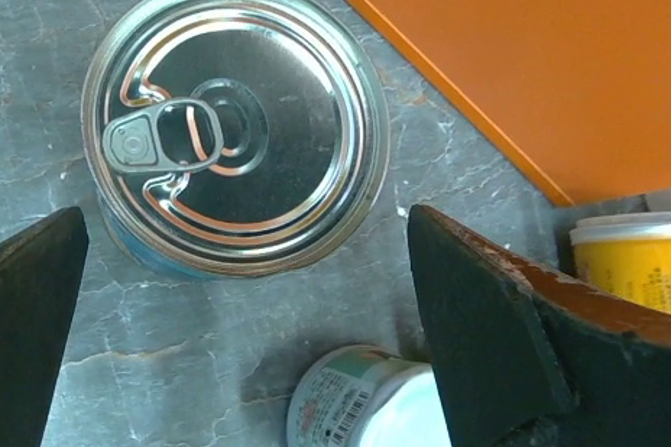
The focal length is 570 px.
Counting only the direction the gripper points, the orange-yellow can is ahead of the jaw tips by 34 millimeters.
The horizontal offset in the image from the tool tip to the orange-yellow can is 172 millimeters to the right.
